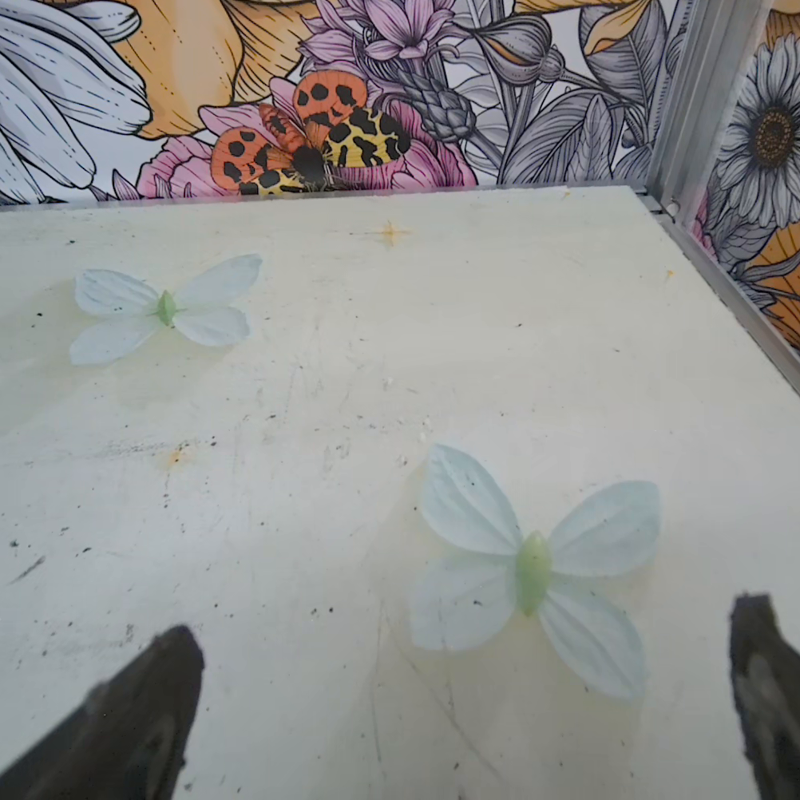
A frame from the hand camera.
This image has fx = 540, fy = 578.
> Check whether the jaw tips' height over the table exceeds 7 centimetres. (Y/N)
Y
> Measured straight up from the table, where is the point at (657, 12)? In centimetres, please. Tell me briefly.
The point at (657, 12) is 10.7 centimetres above the table.
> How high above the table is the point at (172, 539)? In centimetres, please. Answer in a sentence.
Measured up from the table, the point at (172, 539) is at 0.0 centimetres.
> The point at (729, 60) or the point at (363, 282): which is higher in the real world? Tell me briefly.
The one that's higher is the point at (729, 60).
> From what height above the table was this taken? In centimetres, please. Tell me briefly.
The lens's height over the table is 20.2 centimetres.
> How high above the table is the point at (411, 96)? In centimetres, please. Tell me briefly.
The point at (411, 96) is 5.3 centimetres above the table.
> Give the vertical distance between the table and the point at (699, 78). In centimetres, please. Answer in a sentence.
Measured up from the table, the point at (699, 78) is at 7.1 centimetres.
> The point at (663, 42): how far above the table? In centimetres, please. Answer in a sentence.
Measured up from the table, the point at (663, 42) is at 8.7 centimetres.
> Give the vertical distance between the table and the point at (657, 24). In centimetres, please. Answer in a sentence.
Relative to the table, the height of the point at (657, 24) is 9.9 centimetres.
